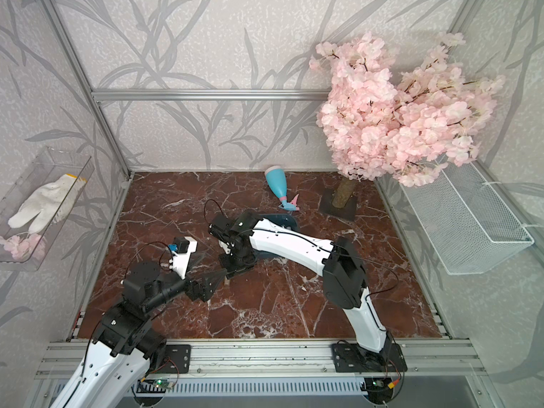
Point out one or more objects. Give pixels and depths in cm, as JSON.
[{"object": "pink artificial blossom tree", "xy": [374, 119], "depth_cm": 71.6}, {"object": "aluminium front rail", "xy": [445, 357], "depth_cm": 76.8}, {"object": "aluminium frame back crossbar", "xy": [291, 94], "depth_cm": 121.7}, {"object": "white wire mesh basket", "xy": [477, 236], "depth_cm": 61.2}, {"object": "white cotton glove", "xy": [47, 203], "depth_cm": 68.9}, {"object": "pink flower on shelf", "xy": [34, 247], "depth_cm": 56.8}]
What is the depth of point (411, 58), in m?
0.885
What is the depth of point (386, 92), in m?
0.603
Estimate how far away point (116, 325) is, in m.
0.511
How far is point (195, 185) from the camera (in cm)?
118.4
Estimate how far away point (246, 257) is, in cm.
72.2
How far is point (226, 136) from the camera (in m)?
1.132
